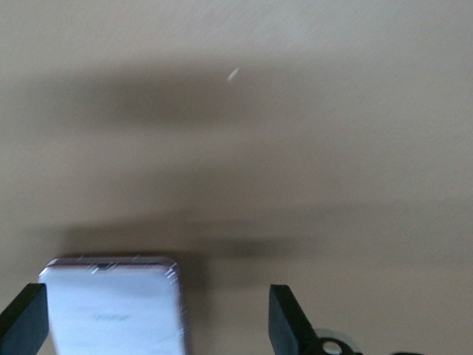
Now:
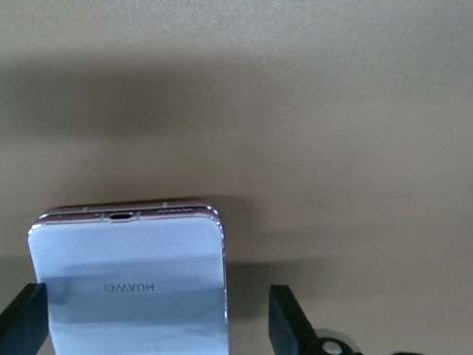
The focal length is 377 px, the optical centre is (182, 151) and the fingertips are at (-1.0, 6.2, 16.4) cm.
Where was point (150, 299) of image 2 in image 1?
[125, 326]
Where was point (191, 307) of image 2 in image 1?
[155, 334]
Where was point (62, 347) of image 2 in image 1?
out of view
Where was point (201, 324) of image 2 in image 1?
[163, 347]
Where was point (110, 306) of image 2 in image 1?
[97, 330]
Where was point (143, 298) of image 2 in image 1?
[120, 325]
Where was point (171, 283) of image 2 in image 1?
[139, 316]
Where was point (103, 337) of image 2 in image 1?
[93, 352]
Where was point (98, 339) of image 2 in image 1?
[90, 354]
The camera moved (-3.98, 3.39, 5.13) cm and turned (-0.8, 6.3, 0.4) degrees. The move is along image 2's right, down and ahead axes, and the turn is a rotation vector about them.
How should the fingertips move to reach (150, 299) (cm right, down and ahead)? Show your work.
Same point in image 1: (125, 326)
Lens distortion: small
With the camera's turn undone = (125, 326) rotated by (0.8, -6.3, -0.4) degrees = (83, 324)
Disparity in x = 83 - 150 = -67 px
Pixels from centre = 83 - 182 = -99 px
Depth = (focal length * move right - pixels from centre * move ahead) / disparity = (377 * (-3.98) - (-99) * 5.13) / (-67) = (-1500.46 - (-507.87)) / (-67) = -992.59 / (-67) = 14.8 cm
Right of the camera = (x - centre x) * depth / focal length = (150 - 182) * 14.8 / 377 = -1.3 cm
Down from the camera = (y - centre y) * depth / focal length = (299 - 151) * 14.8 / 377 = 5.8 cm
Offset = (right, down, depth) - fingertips = (-1.3, 5.8, 14.8) - (-1.0, 6.2, 16.4) = (-0.3, -0.4, -1.6) cm
Between the fingers? yes
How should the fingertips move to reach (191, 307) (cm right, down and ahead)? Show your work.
Same point in image 1: (155, 334)
Lens distortion: small
With the camera's turn undone = (155, 334) rotated by (0.8, -6.3, -0.4) degrees = (114, 330)
Disparity in x = 114 - 191 = -77 px
Pixels from centre = 114 - 182 = -68 px
Depth = (focal length * move right - pixels from centre * move ahead) / disparity = (377 * (-3.98) - (-68) * 5.13) / (-77) = (-1500.46 - (-348.84)) / (-77) = -1151.62 / (-77) = 15.0 cm
Right of the camera = (x - centre x) * depth / focal length = (191 - 182) * 15.0 / 377 = 0.4 cm
Down from the camera = (y - centre y) * depth / focal length = (307 - 151) * 15.0 / 377 = 6.2 cm
Offset = (right, down, depth) - fingertips = (0.4, 6.2, 15.0) - (-1.0, 6.2, 16.4) = (1.4, 0.0, -1.4) cm
Between the fingers? yes
